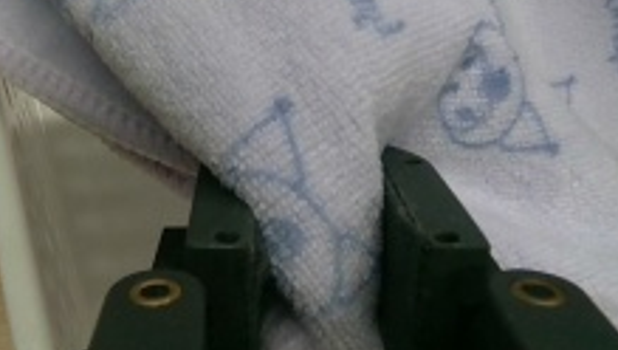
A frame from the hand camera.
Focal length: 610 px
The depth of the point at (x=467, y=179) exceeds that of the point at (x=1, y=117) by 3.3 cm.
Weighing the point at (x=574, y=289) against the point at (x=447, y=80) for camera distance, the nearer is the point at (x=574, y=289).
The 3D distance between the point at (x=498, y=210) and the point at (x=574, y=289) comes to 4.6 cm.
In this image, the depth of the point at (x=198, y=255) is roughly 7.6 cm.
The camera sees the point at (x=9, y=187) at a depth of 10.2 cm.
